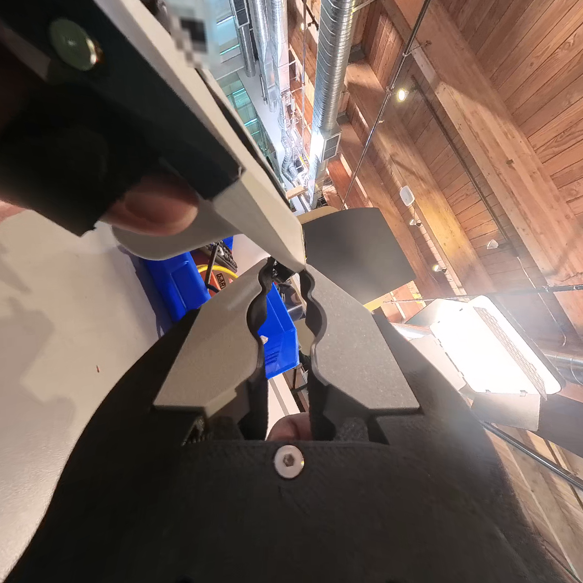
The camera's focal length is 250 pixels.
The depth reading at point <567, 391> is 2.37 metres.
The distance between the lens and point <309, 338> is 1.96 metres.
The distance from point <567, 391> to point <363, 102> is 4.08 metres.
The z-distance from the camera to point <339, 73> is 3.12 metres.
